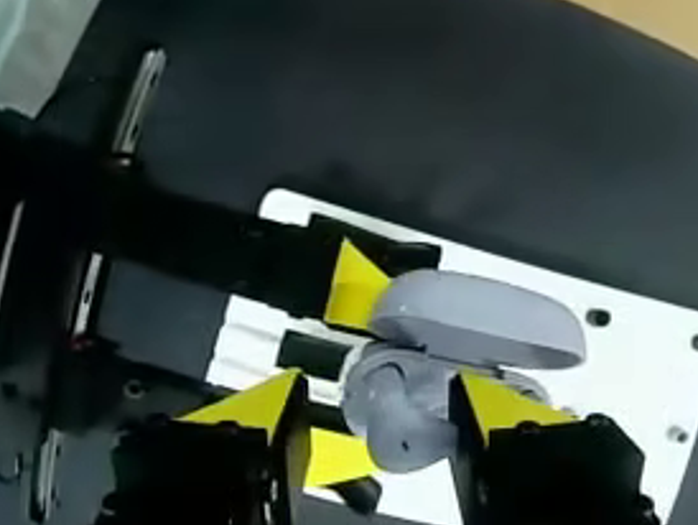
[request] how much further back is the point at (605, 335) compared to the grey earbud case seen at (406, 401)
A) 6.8 inches
B) 17.3 inches
C) 10.8 inches
[reply] A
[request] Of the lid seen at (480, 324) and the point at (266, 279), which one is farther from the camera?
A) the point at (266, 279)
B) the lid seen at (480, 324)
[reply] A
[request] Camera distance of the point at (678, 373)?
A) 5.3 inches
B) 11.3 inches
[reply] B
[request] I'd like the distance from the camera to the point at (431, 87).
A) 25.6 inches
B) 12.1 inches
[reply] B
[request] Please compare the point at (29, 304) and the point at (350, 115) and say which is nearer to the camera.
A) the point at (350, 115)
B) the point at (29, 304)
[reply] B
[request] The point at (408, 159) is less than 6 inches from camera, true?
A) No
B) Yes
[reply] A
